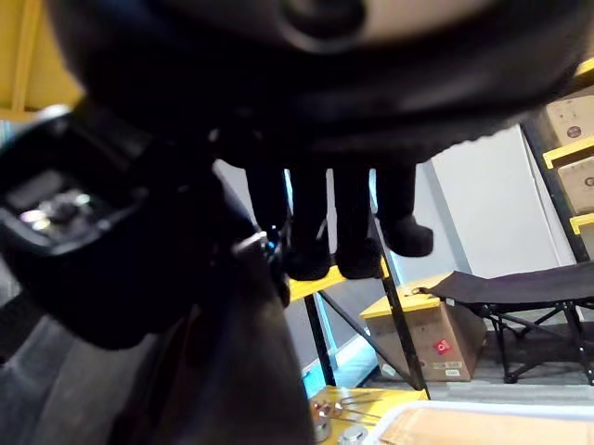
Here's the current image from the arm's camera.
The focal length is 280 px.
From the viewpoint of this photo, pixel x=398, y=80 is 0.05 metres away.
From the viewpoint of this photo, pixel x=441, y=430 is 0.33 metres away.
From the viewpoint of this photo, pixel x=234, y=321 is 0.07 metres away.
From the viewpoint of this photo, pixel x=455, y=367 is 1.49 metres away.
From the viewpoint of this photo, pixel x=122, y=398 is 0.06 metres away.
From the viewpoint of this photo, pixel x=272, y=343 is 0.07 metres away.
